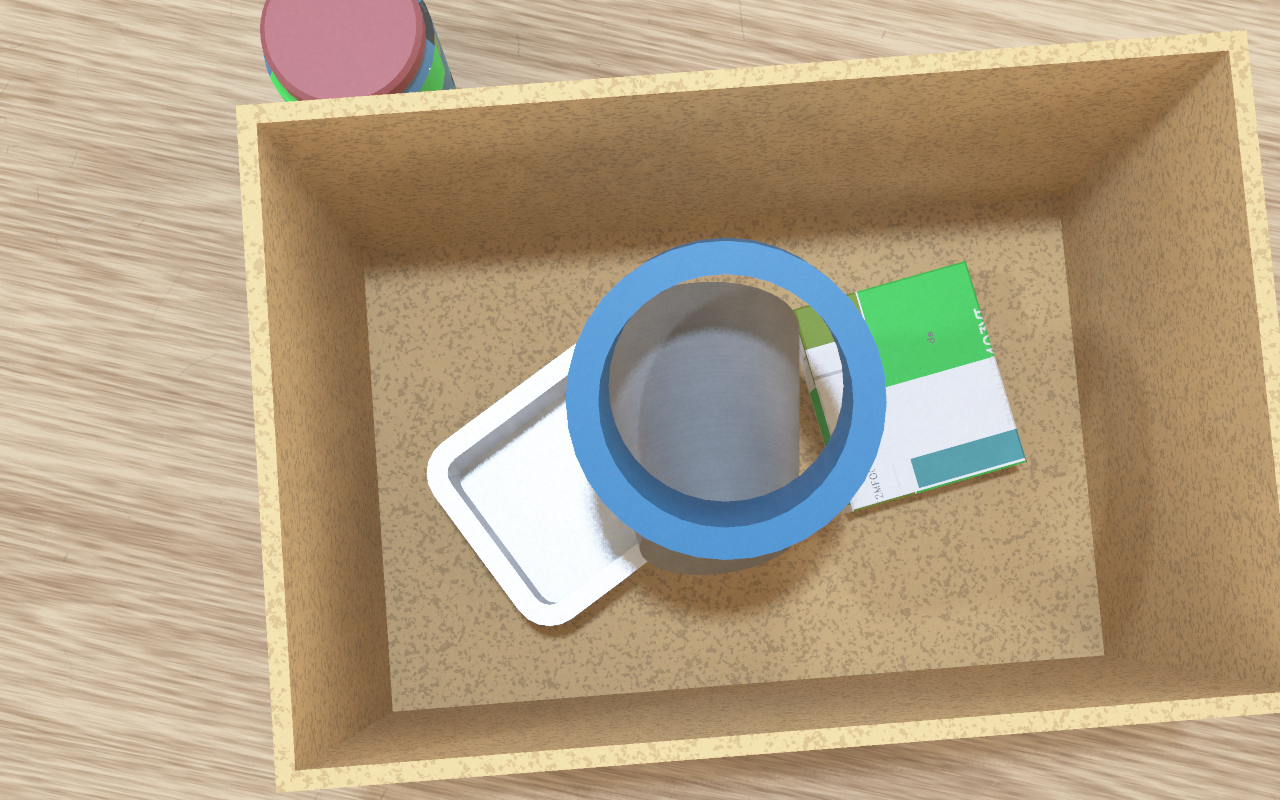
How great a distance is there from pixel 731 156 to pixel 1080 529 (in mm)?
231

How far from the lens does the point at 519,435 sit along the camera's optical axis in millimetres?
747

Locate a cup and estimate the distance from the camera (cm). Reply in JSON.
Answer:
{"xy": [710, 400], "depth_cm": 61.3}

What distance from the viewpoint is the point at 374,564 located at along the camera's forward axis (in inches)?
28.32

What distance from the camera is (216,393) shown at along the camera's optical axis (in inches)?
29.68

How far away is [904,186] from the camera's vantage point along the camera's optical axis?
2.333ft

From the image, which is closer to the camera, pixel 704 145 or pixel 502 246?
pixel 704 145

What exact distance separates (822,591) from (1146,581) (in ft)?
0.436

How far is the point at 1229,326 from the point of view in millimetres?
563

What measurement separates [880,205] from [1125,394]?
130 millimetres

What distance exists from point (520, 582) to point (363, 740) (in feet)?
0.336

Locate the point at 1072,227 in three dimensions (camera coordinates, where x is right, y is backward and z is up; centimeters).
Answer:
(17.5, -74.2, 7.0)

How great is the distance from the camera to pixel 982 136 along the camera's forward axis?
2.080 ft

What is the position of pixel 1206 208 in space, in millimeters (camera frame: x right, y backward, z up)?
(178, -576, 60)

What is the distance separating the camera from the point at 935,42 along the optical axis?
0.769 meters

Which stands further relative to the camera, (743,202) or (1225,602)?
(743,202)

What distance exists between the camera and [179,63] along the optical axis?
76.7 centimetres
